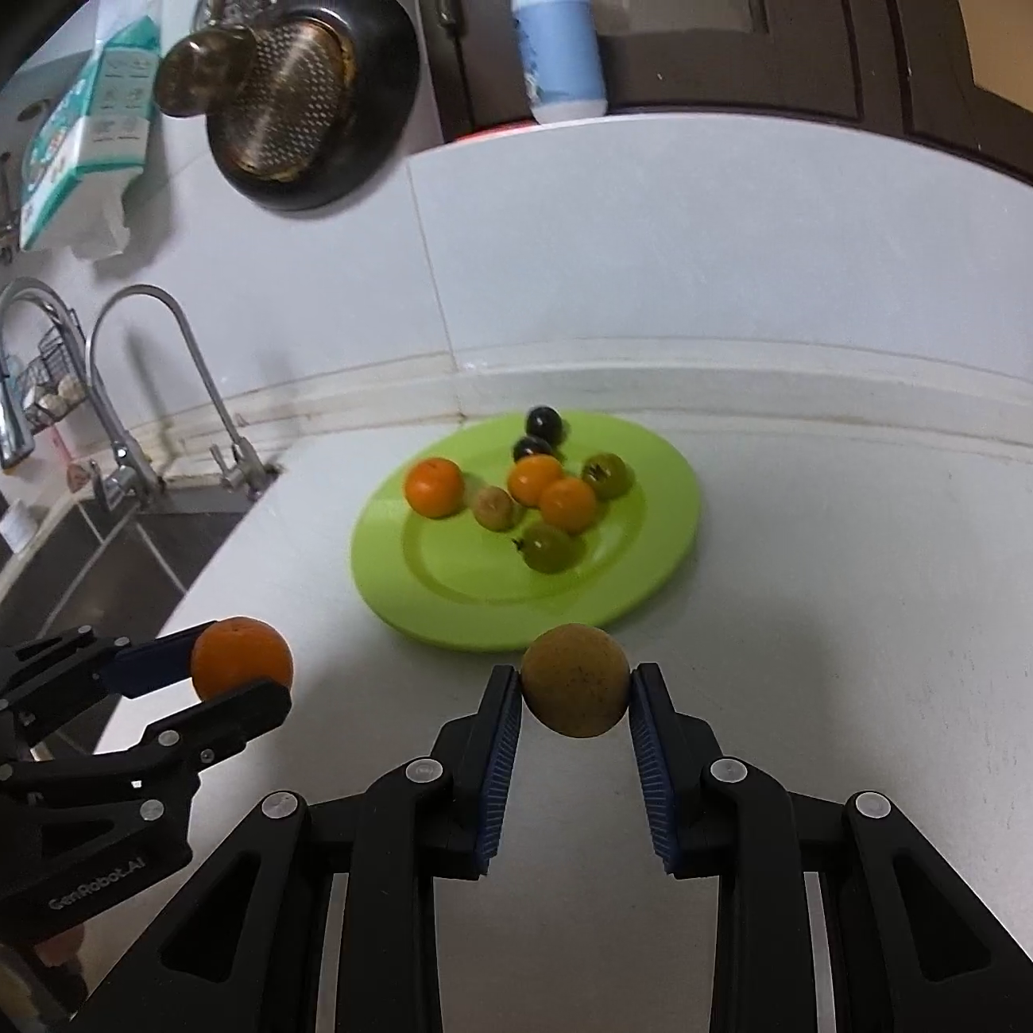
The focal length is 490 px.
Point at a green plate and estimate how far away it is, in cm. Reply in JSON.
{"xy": [450, 582], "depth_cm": 27.1}
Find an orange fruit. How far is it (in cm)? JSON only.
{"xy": [238, 651], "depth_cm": 13.5}
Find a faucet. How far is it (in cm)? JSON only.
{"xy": [247, 471], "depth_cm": 40.3}
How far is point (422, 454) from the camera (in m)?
0.352
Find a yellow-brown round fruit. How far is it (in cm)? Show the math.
Position in the image: (574, 672)
Edges: (521, 680), (628, 680)
Apparent size = 628 - 521 = 107 px
Real size ~ 2.6 cm
Distance from the camera = focal length * real size / apparent size = 490 * 2.6 / 107 = 11.9 cm
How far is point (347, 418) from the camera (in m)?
0.448
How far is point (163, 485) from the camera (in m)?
0.493
